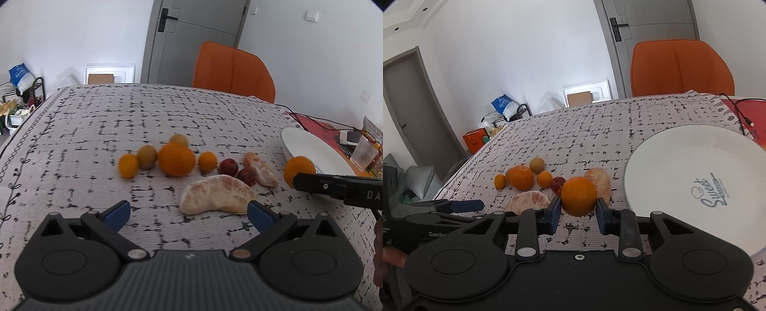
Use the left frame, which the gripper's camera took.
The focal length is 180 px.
Determine whether the spot at (198, 48) is positioned farther from the camera than the plate located at (311, 148).
Yes.
By what amount is the spot at (283, 50) deeper than the spot at (62, 141)? Reply in plain English.
Estimated 778 mm.
The spot at (283, 50) and the orange chair located at (233, 69): distance? Reply in plain English.
roughly 631 mm
I'd like the distance from the camera to the peeled pomelo segment located at (215, 194). Reply in plain English.
Close to 180 mm.
Which is closer to where the photo was taken from, the orange chair located at (233, 69) or the spot at (200, 186)? Reply in plain English.
The spot at (200, 186) is closest.
depth from camera for the spot at (65, 185)
Reply in plain English.
Roughly 155 mm.
Tell me by how much the spot at (78, 52) is farther from the camera than the spot at (182, 149). Reply in plain English.
948 mm behind.
